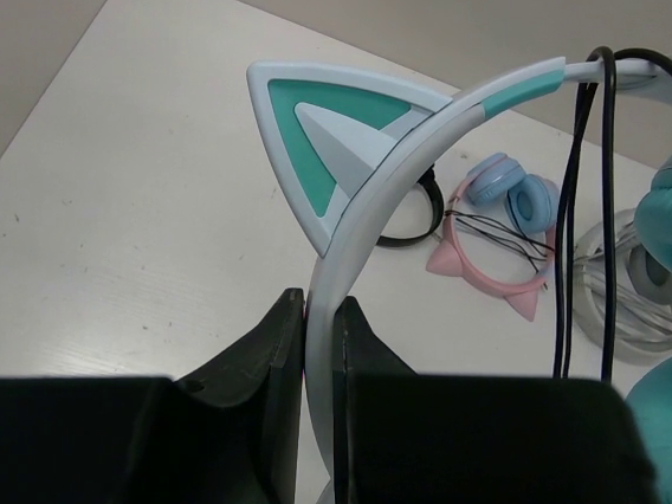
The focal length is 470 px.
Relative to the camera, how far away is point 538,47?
698 mm

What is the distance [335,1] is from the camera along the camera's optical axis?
69.7 cm

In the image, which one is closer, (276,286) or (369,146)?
(369,146)

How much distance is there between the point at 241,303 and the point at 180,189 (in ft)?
0.53

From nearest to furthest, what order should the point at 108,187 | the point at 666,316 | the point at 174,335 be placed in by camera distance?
the point at 174,335 → the point at 108,187 → the point at 666,316

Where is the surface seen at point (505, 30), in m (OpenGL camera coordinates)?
(0.253, 0.330, -0.683)

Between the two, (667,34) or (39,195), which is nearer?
(39,195)

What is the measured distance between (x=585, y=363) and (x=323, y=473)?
1.310 ft

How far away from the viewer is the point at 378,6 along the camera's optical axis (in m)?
0.69

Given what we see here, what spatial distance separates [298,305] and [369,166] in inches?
1.70

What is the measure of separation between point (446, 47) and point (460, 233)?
30.3 cm

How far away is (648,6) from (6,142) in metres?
0.82

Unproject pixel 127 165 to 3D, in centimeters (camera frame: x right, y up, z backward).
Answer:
(-25.2, 10.5, -56.0)

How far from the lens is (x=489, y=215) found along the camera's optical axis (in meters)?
0.69

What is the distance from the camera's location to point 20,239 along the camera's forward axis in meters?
0.49

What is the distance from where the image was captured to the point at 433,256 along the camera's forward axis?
631 mm

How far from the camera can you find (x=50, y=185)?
52.3 cm

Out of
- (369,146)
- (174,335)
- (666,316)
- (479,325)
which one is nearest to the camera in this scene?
(369,146)

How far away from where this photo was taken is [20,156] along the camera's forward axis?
0.53 meters

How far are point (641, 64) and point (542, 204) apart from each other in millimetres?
560

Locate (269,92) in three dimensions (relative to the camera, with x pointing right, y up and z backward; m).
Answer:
(-0.017, 0.040, -0.115)

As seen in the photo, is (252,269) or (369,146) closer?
(369,146)

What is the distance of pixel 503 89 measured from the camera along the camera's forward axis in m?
0.12
